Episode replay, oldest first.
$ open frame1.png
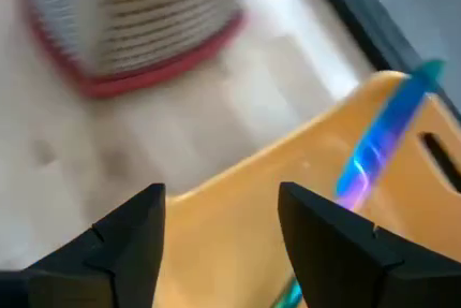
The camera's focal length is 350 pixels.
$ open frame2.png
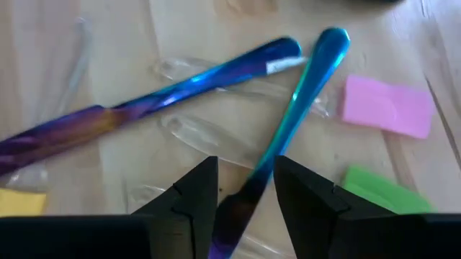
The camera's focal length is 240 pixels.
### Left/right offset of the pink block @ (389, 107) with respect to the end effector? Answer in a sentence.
The side-to-side move that centers the gripper on the pink block @ (389, 107) is 9.3 centimeters right.

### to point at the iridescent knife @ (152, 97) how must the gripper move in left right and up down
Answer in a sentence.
For the TCP to aim directly at the iridescent knife @ (152, 97), the required in-plane correction is 5.8 centimeters left and 2.3 centimeters up.

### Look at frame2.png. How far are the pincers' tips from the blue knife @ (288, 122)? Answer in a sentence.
From the fingertips, the distance to the blue knife @ (288, 122) comes to 5.0 centimeters.

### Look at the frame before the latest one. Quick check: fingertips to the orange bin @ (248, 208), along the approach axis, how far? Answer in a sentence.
Ignoring sideways offset, the orange bin @ (248, 208) is ahead of the fingertips along the gripper's axis by 12.1 centimeters.

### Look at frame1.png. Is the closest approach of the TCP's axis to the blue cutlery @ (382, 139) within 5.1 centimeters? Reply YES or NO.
NO

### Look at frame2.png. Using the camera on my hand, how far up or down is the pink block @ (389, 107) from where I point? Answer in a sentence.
In the end effector frame, the vertical misalignment between the approach axis and the pink block @ (389, 107) is 1.6 centimeters up.

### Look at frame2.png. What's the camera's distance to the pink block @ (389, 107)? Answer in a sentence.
The pink block @ (389, 107) appears at a camera distance of 15.0 centimeters.

